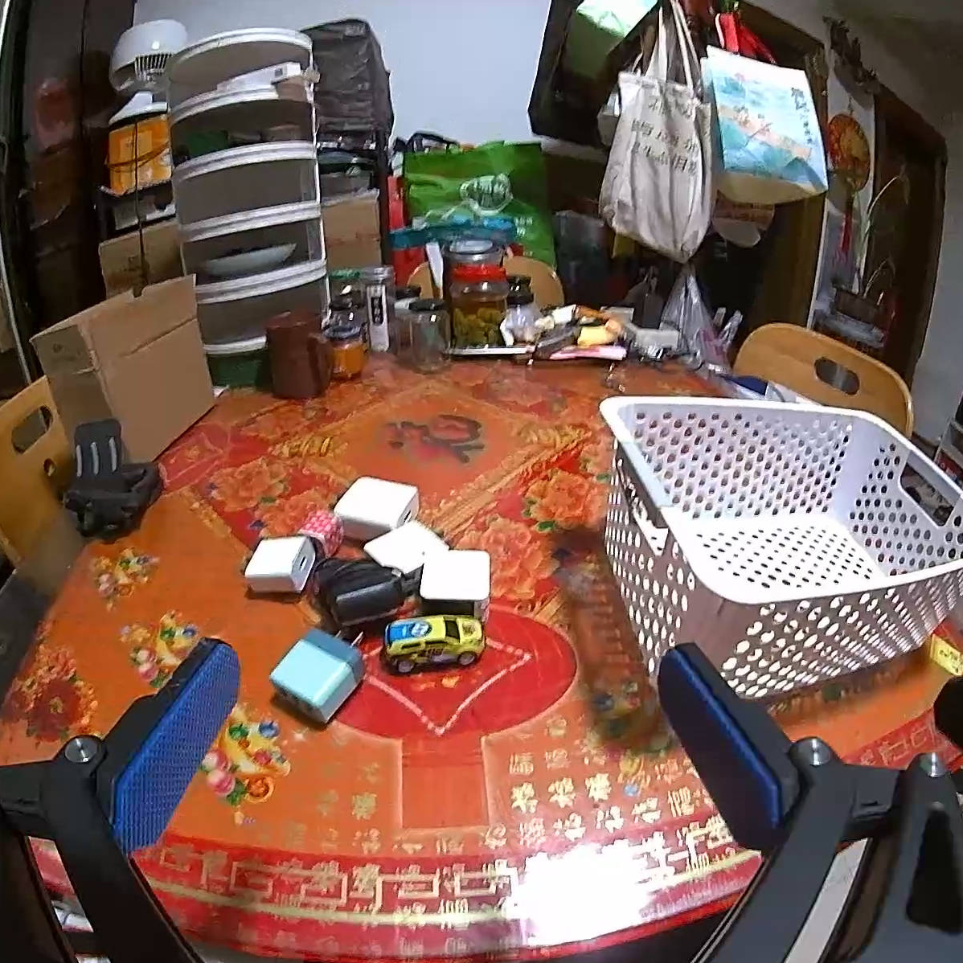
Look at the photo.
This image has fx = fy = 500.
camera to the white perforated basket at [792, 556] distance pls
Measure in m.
Roughly 0.356 metres from the viewpoint.
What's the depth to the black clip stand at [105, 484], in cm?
Roughly 41.8 centimetres.
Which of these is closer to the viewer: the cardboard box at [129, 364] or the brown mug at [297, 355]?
It looks like the cardboard box is nearer.
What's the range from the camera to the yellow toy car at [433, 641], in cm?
The camera is 29.9 centimetres from the yellow toy car at [433, 641].
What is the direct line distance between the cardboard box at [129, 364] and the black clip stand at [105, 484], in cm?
approx 15.7 centimetres
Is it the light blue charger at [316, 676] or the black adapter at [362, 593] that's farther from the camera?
The black adapter, I'd say.
